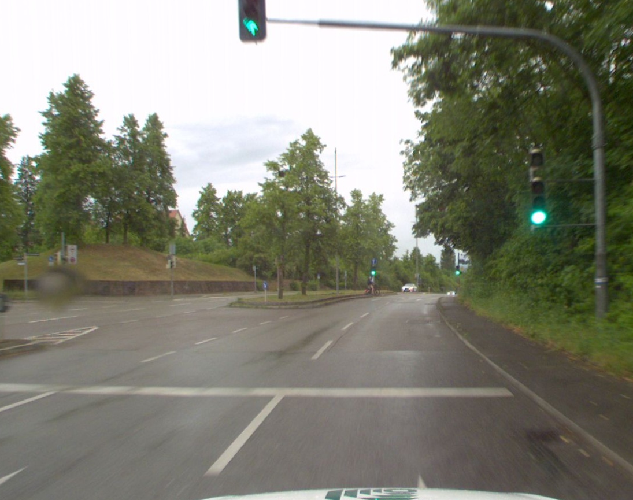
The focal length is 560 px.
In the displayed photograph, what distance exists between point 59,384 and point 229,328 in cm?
953

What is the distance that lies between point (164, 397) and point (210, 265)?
2346 inches

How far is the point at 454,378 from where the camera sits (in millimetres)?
8352

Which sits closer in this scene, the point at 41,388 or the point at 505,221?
the point at 41,388

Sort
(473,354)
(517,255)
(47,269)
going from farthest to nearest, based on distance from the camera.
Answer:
(47,269) > (517,255) > (473,354)

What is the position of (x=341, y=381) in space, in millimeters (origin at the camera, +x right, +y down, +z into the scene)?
(414, 1968, 8340)

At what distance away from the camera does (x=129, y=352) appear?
12.1 metres

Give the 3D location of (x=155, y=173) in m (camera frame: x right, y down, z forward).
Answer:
(-16.45, -7.81, 60.66)

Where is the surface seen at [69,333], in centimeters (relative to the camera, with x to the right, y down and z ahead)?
(-670, 230, 1599)

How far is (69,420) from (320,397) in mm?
2894

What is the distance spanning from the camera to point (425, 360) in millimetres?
10177

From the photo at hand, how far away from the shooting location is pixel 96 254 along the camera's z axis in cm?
5120

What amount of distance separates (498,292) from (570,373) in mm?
14215

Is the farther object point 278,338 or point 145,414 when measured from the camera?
point 278,338

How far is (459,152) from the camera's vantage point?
1384cm

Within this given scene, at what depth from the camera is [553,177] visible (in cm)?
1172

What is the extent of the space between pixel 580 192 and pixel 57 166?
167ft

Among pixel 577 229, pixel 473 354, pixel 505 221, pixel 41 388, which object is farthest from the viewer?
pixel 505 221

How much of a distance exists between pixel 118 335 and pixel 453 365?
9912 millimetres

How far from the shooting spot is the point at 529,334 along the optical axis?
12.4 metres

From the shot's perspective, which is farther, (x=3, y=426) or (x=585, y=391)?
(x=585, y=391)

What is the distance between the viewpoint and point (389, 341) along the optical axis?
13.3m

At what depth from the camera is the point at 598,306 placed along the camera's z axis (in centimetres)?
1065
